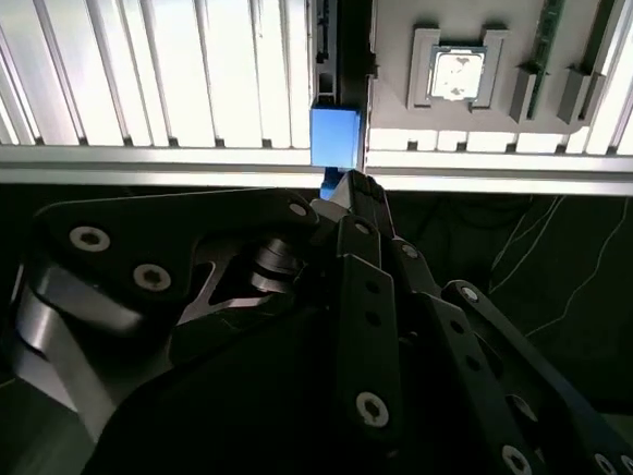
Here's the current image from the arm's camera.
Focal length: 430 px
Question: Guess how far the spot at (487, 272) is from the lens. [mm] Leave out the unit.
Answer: 1426

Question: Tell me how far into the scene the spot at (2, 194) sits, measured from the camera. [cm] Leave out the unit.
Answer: 139.1

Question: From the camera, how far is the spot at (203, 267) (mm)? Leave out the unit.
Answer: 98

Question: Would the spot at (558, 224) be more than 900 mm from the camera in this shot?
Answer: Yes

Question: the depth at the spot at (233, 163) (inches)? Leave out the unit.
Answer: 14.7

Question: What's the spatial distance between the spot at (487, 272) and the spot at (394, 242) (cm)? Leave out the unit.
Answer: 141.4

